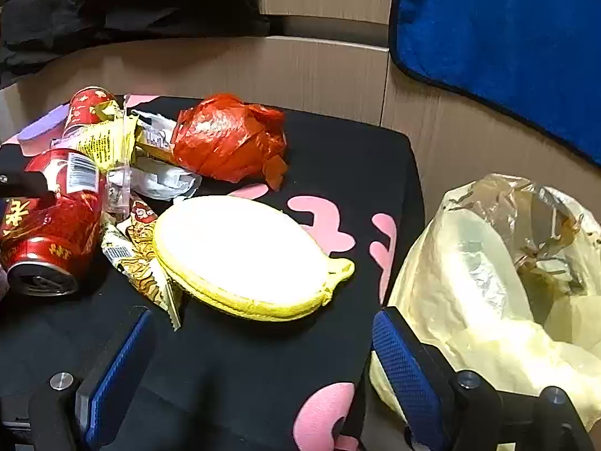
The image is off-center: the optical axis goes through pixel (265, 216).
What translation vector, in metres, points from the camera to the crumpled red wrapper? Axes: x right, y down, z forward.
=> (-0.029, -0.060, 0.263)
Where would the round yellow pouch be in the camera's coordinate system (x right, y down, z forward)? Give x, y, z in metres.
=> (-0.012, 0.020, 0.201)
